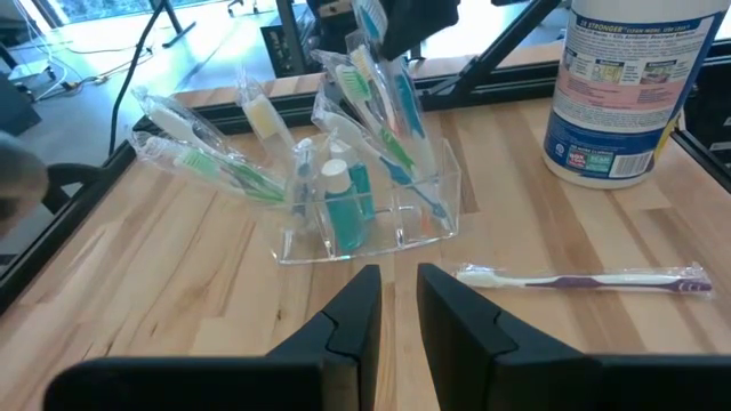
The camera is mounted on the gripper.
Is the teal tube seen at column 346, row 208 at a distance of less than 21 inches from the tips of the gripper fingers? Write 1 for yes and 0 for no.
1
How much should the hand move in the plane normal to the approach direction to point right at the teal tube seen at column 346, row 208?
1.2 inches to the left, 2.2 inches down
